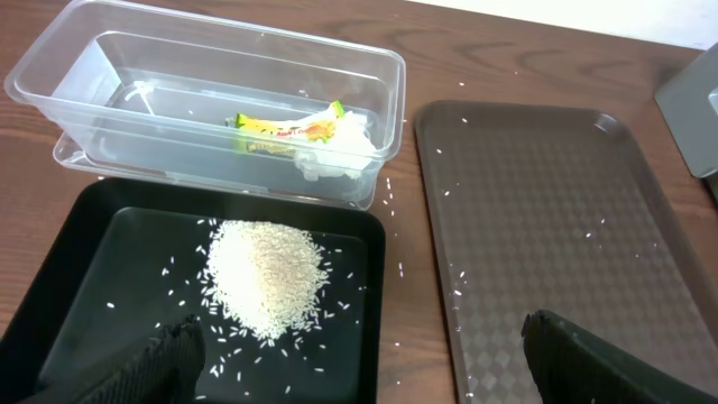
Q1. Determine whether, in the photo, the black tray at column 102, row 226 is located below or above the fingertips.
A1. In the photo, the black tray at column 102, row 226 is above the fingertips.

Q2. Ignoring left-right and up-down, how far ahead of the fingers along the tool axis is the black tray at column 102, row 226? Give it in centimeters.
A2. It's 22.1 centimeters.

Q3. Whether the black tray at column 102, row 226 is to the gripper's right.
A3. No.

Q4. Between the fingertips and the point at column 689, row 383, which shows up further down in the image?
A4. The point at column 689, row 383 is further down in the image.

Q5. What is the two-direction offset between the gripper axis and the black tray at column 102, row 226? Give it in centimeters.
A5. You'd move 24.1 centimeters left and 9.5 centimeters down.

